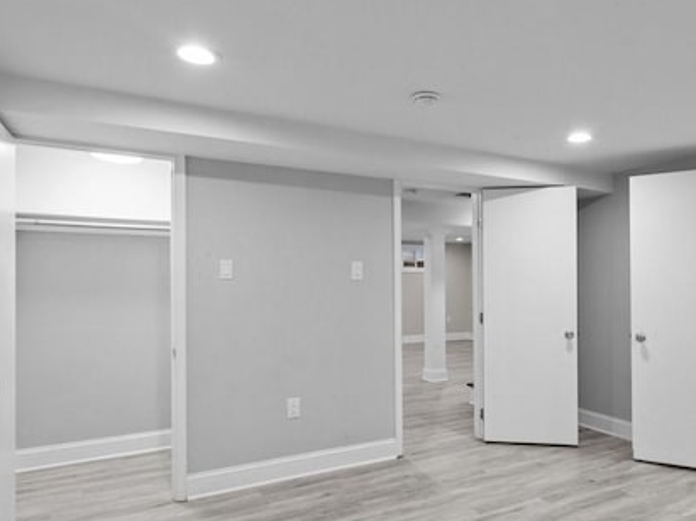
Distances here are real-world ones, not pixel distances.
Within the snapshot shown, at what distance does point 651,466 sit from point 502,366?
4.15 ft

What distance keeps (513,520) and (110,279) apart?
329 cm

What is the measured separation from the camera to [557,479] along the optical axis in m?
3.31

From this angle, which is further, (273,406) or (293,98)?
(273,406)

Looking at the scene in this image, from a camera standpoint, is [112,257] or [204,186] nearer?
[204,186]

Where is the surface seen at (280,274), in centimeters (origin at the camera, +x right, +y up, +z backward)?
(-43, -10, -365)

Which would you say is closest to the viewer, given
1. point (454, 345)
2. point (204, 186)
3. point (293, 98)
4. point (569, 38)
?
point (569, 38)

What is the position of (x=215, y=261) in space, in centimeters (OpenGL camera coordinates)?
(-80, -1, -349)

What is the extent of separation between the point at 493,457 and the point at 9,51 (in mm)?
3610

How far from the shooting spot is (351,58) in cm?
234

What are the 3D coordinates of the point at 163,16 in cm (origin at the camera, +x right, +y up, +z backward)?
(-64, 86, -205)

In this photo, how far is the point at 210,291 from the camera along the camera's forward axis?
3467mm

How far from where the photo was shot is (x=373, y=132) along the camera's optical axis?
3.39 m

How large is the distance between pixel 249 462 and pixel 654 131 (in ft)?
10.8

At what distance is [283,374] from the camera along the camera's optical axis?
11.9ft

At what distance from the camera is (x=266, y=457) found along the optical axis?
3547mm

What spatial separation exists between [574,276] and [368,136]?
194 cm

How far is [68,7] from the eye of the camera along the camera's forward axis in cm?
202

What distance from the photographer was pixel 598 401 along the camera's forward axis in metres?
4.52

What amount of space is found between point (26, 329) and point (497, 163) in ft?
11.5

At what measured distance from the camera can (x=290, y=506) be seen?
312 cm

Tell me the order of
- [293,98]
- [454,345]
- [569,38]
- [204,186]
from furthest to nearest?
[454,345] → [204,186] → [293,98] → [569,38]

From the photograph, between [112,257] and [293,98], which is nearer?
[293,98]
